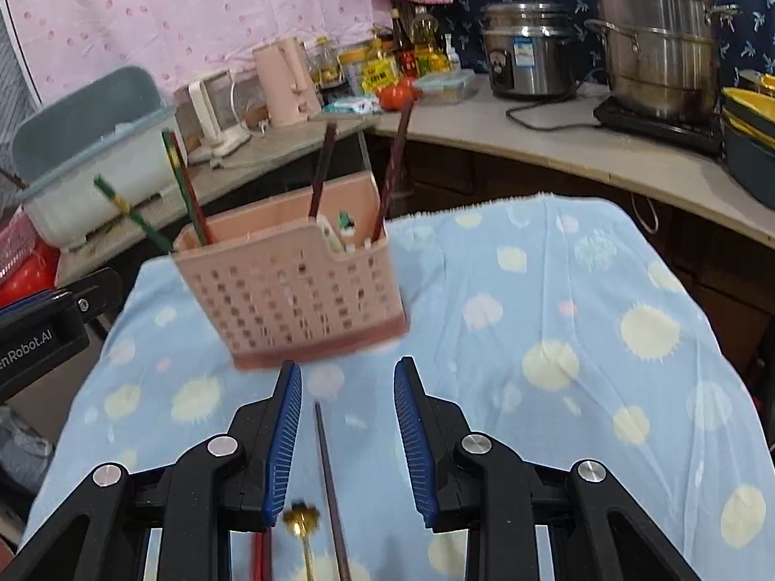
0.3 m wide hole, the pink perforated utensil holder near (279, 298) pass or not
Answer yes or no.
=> yes
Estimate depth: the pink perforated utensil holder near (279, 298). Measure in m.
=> 0.332 m
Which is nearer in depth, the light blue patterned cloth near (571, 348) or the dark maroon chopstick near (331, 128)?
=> the dark maroon chopstick
